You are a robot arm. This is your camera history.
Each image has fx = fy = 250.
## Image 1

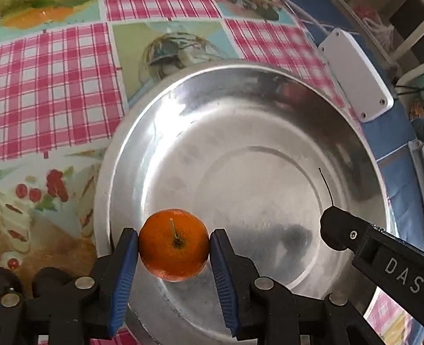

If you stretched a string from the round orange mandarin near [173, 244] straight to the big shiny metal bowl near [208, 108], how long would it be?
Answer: ~116 mm.
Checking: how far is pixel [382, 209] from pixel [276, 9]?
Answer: ~282 mm.
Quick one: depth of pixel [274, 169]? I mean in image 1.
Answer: ~203 mm.
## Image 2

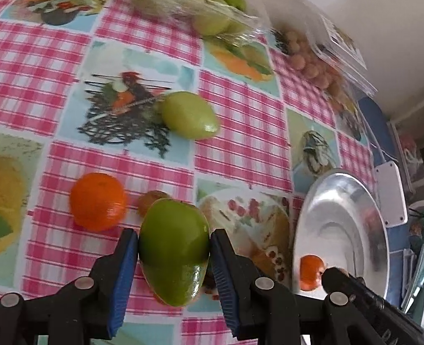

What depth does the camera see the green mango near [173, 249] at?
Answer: ~113 mm.
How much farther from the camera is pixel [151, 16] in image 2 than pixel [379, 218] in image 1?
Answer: 71 mm.
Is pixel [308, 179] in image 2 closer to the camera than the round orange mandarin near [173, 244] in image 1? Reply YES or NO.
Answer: NO.
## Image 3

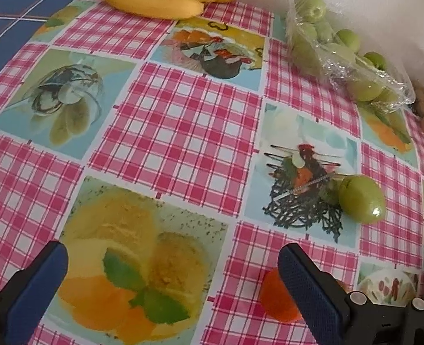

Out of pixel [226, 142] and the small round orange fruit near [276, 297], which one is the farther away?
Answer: Pixel [226, 142].
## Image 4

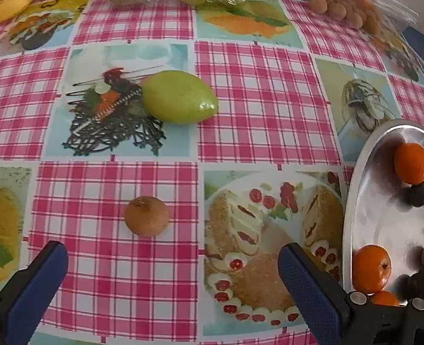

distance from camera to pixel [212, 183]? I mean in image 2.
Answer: ~231 mm.
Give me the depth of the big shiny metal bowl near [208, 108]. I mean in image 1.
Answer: ~190 mm.
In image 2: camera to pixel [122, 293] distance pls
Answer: ~81 mm.
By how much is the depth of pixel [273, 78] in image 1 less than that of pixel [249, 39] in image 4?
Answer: 35 mm.
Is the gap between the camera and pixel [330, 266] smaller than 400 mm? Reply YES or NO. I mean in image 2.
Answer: YES.
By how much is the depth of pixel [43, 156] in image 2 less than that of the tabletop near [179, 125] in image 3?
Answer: 49 mm.
